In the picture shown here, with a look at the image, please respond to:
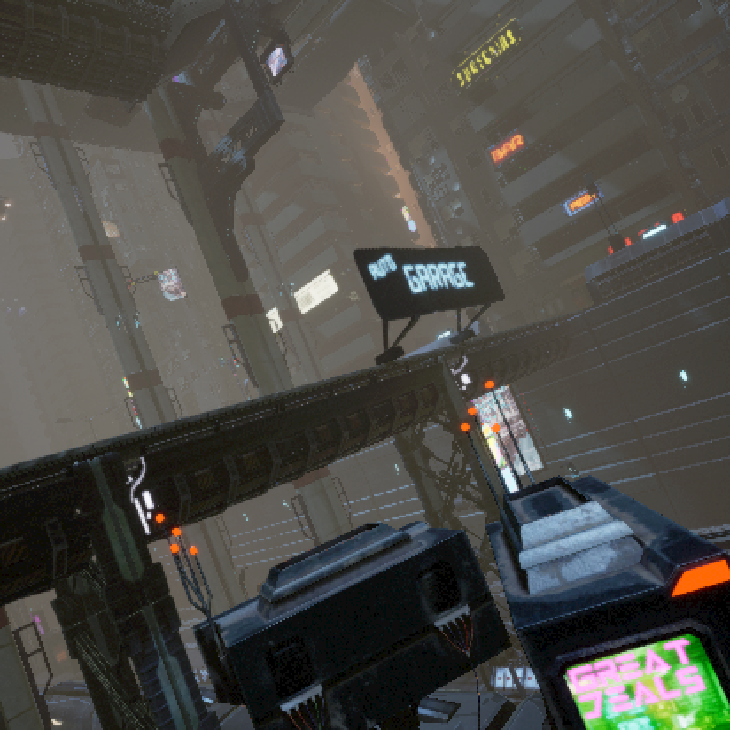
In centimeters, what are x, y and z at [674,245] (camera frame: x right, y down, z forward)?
(1428, -551, 2875)

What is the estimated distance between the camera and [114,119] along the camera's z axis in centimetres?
3670

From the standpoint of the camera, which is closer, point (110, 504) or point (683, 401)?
point (110, 504)

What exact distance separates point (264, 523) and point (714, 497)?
33046 mm

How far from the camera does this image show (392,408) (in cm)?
1743

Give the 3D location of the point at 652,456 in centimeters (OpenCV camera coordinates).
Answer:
(1418, 468, 2998)

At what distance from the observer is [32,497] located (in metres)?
8.78

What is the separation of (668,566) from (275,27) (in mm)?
31717

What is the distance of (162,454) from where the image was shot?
1084 cm

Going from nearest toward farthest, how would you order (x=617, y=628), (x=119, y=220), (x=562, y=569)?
(x=617, y=628) < (x=562, y=569) < (x=119, y=220)

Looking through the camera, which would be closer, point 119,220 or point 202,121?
point 202,121

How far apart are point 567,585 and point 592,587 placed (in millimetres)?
182

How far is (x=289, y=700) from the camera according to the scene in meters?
4.89

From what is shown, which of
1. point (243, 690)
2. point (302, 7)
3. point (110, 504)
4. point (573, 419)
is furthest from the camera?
point (302, 7)

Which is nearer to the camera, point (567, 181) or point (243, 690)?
point (243, 690)

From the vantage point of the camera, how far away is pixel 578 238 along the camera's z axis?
4010 cm

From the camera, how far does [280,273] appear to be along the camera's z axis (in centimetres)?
4838

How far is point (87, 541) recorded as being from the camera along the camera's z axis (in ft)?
31.5

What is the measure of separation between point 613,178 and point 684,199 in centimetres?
421

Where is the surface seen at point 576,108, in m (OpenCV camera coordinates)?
(13.17, -16.18, 38.74)

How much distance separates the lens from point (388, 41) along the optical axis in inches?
1861

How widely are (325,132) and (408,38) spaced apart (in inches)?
599

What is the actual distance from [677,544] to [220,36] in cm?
3421
